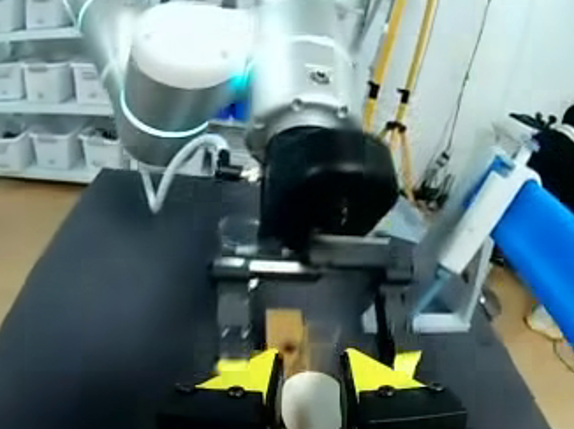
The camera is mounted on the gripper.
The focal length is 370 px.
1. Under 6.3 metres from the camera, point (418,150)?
Yes.
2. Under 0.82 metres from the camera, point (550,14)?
No.
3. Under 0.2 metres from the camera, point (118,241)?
No.
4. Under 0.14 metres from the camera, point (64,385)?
No.
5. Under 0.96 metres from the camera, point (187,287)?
Yes.
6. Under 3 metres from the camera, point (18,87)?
Yes.
